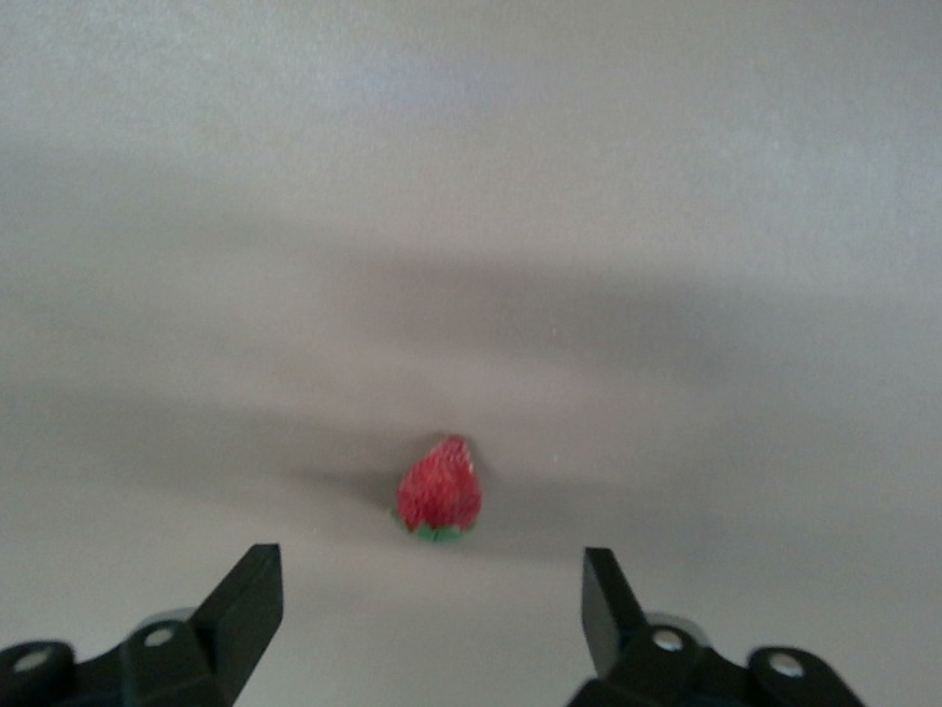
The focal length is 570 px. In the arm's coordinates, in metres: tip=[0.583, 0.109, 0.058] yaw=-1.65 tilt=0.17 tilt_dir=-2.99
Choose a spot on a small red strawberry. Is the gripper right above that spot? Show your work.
Small red strawberry: at (439, 494)
Going straight down, the gripper lands at: (438, 498)
Error right in the image ≈ 0.000 m
Error up in the image ≈ 0.001 m
Image right, in the arm's axes = (cos(yaw), sin(yaw)) = (cos(-1.65), sin(-1.65)) = (-0.079, -0.997)
Image up, in the arm's axes = (-sin(yaw), cos(yaw)) = (0.997, -0.079)
Move = error right · image right + error up · image up = 0.000 · (-0.079, -0.997) + 0.001 · (0.997, -0.079) = (0.001, 0.000) m
New position = tip + move = (0.583, 0.109) + (0.001, 0.000) = (0.584, 0.109) m
Length of the move = √(0.001² + 0.000²) = 0.001 m
Lined up (within 0.02 m)? 0.001 < 0.02, so yes
